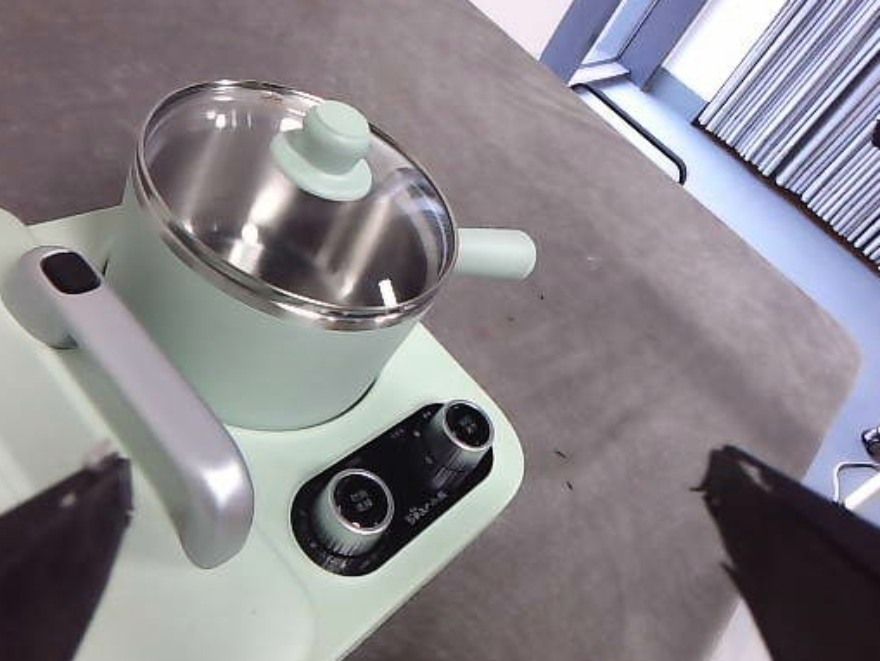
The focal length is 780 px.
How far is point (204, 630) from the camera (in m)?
0.274
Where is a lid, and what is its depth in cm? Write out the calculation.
Position in the image: (275, 189)
Edge pixels: (137, 160), (454, 250)
Size in the image = √((454 − 137)² + (250 − 160)²) = 330 px
Actual size ≈ 15.2 cm
Distance from the camera = focal length × actual size ÷ size in the image = 780 × 15.2 ÷ 330 = 35.9 cm
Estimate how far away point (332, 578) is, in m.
0.338
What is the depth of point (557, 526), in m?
0.493
